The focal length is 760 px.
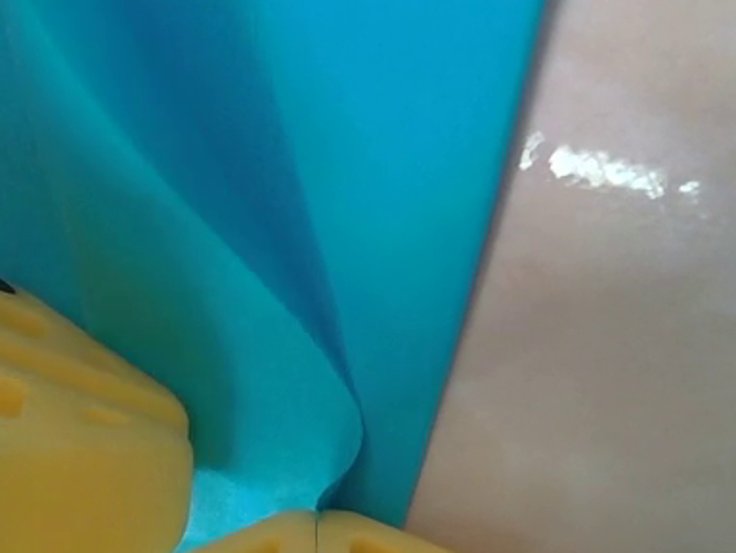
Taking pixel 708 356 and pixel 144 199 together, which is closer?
pixel 708 356

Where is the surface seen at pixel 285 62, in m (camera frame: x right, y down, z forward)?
(-0.009, -0.024, 0.085)

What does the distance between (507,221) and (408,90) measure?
0.017 metres

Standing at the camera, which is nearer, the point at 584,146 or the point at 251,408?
the point at 584,146

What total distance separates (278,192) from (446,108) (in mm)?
23

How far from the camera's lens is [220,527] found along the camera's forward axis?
103mm

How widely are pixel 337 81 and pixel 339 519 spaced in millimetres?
50

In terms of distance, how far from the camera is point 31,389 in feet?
0.274

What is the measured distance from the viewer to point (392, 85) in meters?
0.080

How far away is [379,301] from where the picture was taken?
8.5 cm

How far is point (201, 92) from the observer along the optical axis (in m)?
0.092

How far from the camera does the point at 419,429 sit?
0.086 m

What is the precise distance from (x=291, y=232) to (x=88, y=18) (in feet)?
0.142

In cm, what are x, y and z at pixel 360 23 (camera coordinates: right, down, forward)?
(-0.1, -2.7, 8.0)

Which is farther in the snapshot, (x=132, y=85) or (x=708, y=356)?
(x=132, y=85)

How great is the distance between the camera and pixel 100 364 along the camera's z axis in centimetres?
9.9

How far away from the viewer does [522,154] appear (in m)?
0.077

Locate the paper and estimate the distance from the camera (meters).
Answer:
(278, 163), 0.088 meters
